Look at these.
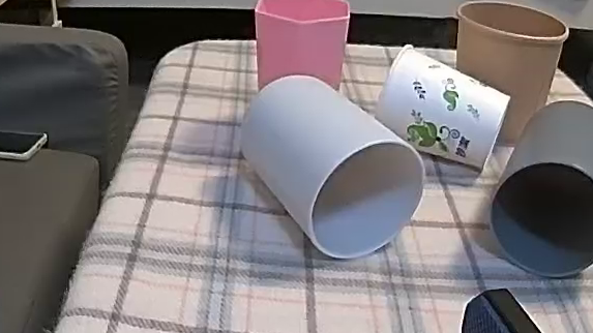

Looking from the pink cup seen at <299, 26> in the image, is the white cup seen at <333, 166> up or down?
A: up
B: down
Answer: B
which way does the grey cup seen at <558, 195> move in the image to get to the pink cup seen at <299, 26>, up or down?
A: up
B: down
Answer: A
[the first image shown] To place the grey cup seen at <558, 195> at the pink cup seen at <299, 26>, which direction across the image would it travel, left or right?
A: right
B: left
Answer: B
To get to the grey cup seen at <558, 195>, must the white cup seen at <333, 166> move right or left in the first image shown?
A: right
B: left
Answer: A
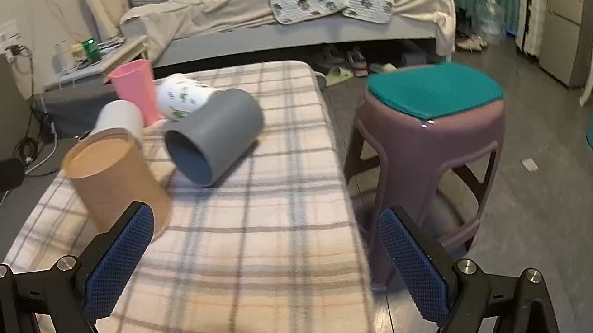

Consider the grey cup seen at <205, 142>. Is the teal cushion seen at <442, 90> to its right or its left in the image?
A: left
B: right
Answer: B
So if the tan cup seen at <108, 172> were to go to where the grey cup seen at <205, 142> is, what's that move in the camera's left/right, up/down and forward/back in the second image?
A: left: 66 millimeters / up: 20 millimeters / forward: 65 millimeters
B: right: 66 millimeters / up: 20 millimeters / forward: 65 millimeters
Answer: B
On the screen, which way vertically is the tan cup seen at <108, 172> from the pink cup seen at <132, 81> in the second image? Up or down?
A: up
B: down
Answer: B
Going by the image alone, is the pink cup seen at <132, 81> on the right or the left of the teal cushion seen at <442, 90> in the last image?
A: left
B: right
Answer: A
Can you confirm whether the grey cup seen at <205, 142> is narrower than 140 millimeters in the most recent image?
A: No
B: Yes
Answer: B
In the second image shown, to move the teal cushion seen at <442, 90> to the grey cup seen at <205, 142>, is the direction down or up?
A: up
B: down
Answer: B
